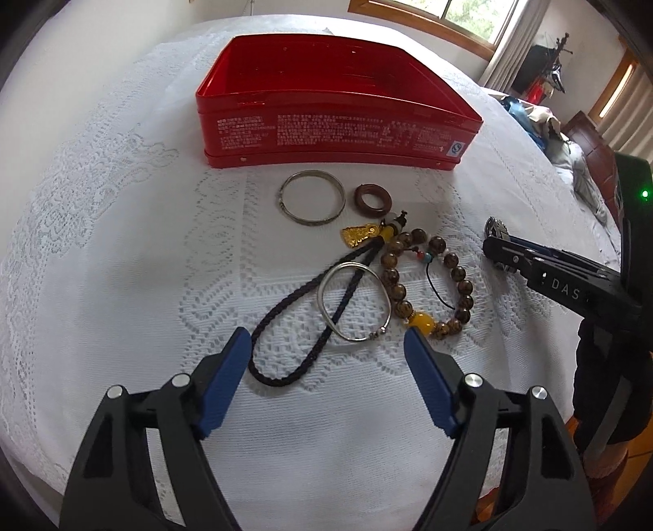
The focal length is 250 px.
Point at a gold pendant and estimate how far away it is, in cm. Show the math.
Location: (354, 237)
Edges: (343, 240), (379, 226)
Size in pixels = √((379 − 343)² + (240 − 226)²) = 39 px
Actual size ≈ 2.7 cm
Distance from the camera = focal length × actual size ÷ size in pixels = 250 × 2.7 ÷ 39 = 17.3 cm
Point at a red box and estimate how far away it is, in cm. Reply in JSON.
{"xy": [277, 96], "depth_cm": 13.7}
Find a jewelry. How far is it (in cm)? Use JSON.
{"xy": [320, 174], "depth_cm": 19.0}
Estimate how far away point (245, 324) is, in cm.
13.5
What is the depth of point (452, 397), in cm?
6.4
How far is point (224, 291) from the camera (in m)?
0.142
